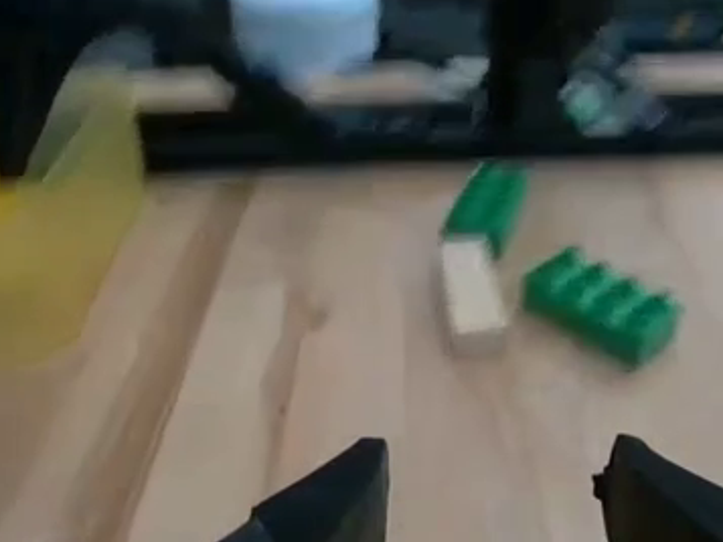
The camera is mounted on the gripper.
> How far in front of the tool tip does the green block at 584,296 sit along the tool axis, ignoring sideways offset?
Roughly 0.178 m ahead of the tips.
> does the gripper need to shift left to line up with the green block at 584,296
No.
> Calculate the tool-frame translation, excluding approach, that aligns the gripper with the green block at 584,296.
Move 0.052 m right and 0.023 m down.
